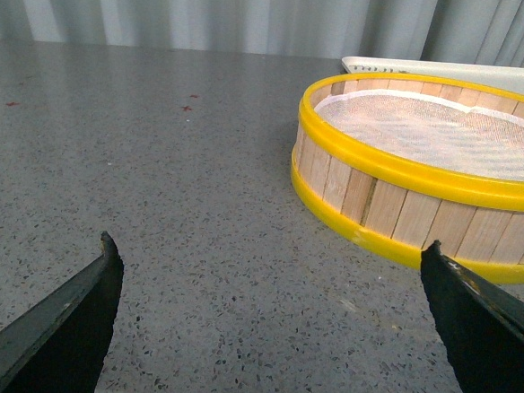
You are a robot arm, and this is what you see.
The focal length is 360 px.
3 inches forward along the gripper axis — would that still leave it short of the steamer basket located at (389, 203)?
(1) No (2) Yes
2
Say whether the arm needs to shift left or right to align with the steamer basket.
(1) left (2) right
2
